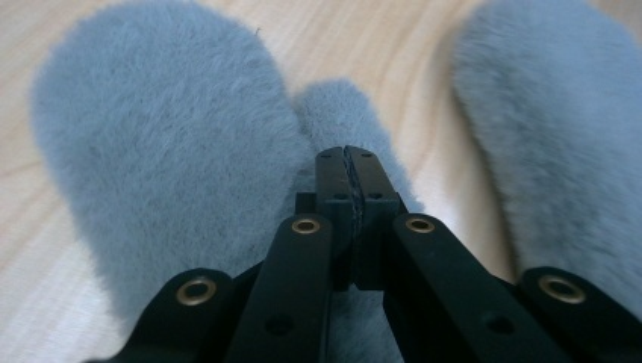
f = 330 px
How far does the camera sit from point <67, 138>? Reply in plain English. Point <67, 138> sits 0.106 metres from the camera.
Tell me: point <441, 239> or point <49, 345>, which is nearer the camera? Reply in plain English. Of point <441, 239> and point <49, 345>, the lower depth value goes to point <441, 239>.
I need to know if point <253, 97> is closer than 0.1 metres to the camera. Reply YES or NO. NO.
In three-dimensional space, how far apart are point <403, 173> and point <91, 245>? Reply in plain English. Point <403, 173> and point <91, 245> are 0.112 metres apart.
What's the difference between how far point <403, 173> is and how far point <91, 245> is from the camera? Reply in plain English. Behind point <91, 245>, at a greater camera distance, sits point <403, 173>, by 0.031 metres.
